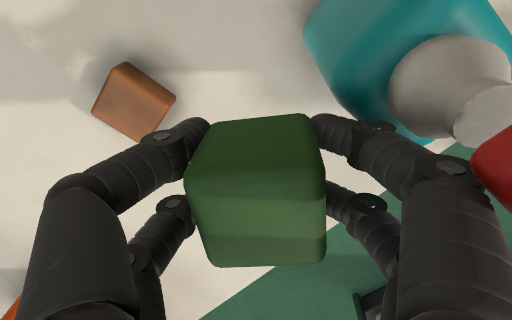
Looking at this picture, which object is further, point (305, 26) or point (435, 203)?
point (305, 26)

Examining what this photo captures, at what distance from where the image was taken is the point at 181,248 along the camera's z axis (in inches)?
16.44

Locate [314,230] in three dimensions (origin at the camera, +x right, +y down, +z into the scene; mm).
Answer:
(21, 25, 98)

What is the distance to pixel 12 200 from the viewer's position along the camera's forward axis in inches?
14.82

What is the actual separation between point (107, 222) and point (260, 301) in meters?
2.226

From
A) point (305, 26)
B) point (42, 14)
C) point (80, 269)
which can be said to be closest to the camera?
point (80, 269)

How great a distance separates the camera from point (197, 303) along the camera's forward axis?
19.82 inches

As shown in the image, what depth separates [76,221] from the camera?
6.1 cm

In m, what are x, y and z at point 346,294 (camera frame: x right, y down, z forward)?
(0.645, 0.958, 1.930)

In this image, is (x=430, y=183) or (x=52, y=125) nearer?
(x=430, y=183)

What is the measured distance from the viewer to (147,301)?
3.36 inches

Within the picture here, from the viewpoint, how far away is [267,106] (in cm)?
28.3

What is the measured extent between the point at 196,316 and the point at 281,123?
542 mm

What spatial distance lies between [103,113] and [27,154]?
15.3 centimetres

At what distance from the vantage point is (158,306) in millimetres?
88

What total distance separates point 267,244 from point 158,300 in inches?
1.63

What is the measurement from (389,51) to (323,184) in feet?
0.189

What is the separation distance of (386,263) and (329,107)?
20.6cm

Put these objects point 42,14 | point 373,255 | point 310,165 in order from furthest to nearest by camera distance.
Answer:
point 42,14 → point 373,255 → point 310,165

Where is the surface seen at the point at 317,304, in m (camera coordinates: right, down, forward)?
(0.458, 1.076, 2.018)

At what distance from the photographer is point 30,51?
0.263 m

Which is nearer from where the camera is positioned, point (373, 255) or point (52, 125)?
point (373, 255)

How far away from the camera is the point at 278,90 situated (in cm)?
27.4
